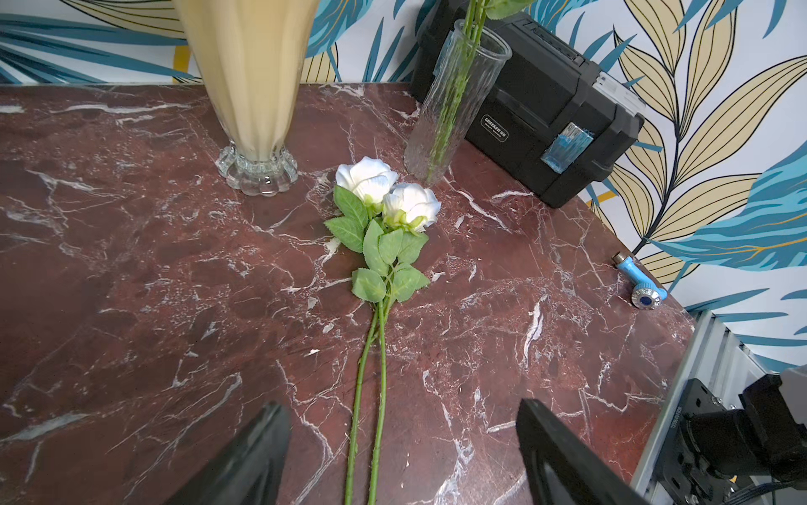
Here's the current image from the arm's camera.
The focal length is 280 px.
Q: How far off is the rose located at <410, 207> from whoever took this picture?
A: 36 cm.
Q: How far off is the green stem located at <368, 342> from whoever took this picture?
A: 30 cm.
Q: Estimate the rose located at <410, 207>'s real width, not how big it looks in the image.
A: 7 cm.
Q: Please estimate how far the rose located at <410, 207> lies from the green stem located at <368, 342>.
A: 16 cm.
